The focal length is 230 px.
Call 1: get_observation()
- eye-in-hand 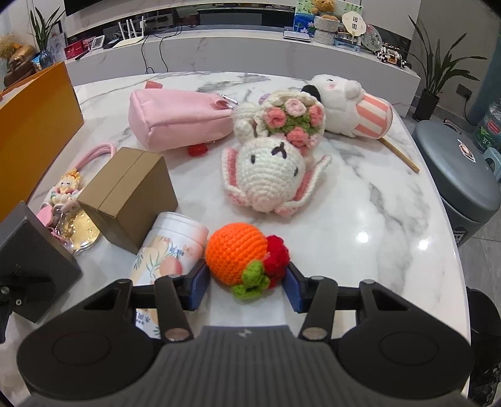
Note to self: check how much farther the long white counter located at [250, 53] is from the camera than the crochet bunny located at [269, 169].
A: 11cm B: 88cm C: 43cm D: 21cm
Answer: B
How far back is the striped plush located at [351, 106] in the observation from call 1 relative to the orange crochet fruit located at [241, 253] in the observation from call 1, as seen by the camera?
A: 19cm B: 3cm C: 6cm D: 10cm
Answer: D
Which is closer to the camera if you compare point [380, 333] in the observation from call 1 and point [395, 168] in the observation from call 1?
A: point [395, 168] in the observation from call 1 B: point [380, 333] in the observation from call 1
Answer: B
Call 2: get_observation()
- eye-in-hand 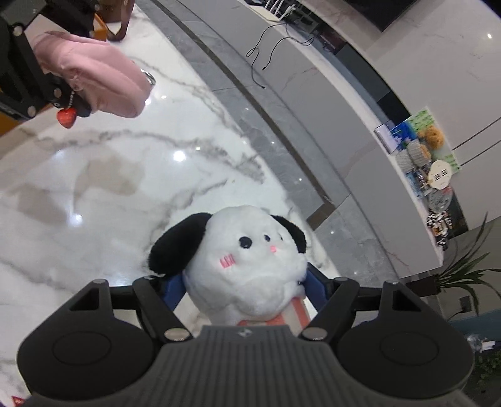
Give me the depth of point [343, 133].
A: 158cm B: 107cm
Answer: B
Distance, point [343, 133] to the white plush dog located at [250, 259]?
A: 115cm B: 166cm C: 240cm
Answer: A
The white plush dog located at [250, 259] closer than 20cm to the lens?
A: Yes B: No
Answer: A
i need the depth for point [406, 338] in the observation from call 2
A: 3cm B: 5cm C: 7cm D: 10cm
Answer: B
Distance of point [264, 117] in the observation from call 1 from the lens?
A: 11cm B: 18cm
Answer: B
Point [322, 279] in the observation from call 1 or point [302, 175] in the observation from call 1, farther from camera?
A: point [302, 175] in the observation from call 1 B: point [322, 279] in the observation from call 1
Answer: A
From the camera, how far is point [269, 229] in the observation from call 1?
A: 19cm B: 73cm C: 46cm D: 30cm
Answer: A
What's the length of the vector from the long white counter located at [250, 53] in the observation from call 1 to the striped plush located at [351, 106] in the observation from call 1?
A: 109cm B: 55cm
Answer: A
